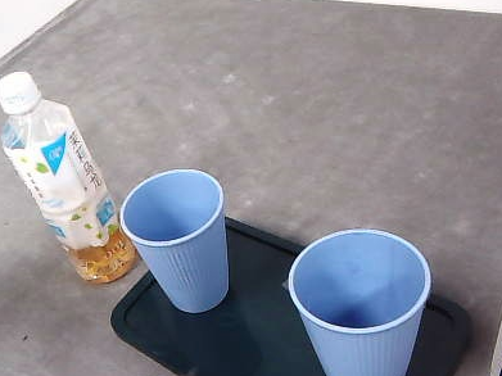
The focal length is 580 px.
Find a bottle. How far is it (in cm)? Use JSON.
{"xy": [43, 140], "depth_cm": 44.1}
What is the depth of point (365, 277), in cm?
40.4
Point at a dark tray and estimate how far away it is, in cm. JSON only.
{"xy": [248, 349], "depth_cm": 46.4}
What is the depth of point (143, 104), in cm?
74.0
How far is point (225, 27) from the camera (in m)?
0.810
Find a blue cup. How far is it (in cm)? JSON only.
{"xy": [173, 211], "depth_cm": 48.6}
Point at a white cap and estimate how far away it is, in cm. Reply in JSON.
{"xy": [17, 91], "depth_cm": 42.7}
